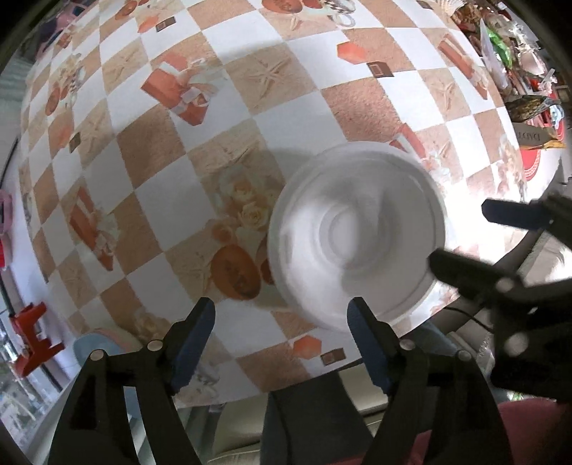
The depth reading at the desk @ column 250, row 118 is 15.6 cm.
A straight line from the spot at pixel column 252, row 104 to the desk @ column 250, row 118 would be 1.2 cm long.
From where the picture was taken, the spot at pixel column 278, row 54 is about 14.2 cm away.
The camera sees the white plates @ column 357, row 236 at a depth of 17.1 cm.
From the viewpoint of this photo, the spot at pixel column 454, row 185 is 16.6 cm away.
